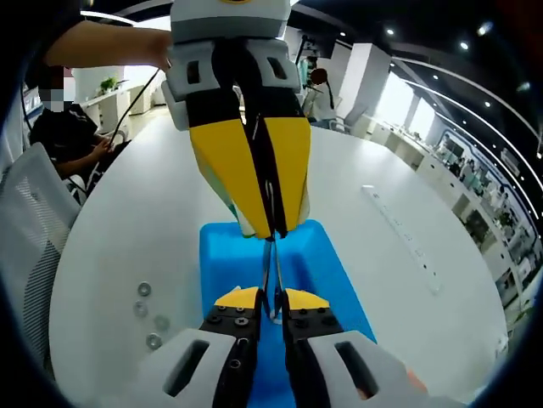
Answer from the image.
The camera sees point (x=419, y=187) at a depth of 55.1 cm.
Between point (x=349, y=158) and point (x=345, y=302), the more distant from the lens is point (x=349, y=158).
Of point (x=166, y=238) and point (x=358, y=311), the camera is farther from point (x=166, y=238).
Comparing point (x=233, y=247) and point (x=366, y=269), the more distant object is point (x=366, y=269).
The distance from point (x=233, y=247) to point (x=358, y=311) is 13.2 cm.
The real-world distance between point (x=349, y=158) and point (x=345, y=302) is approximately 48.9 cm.
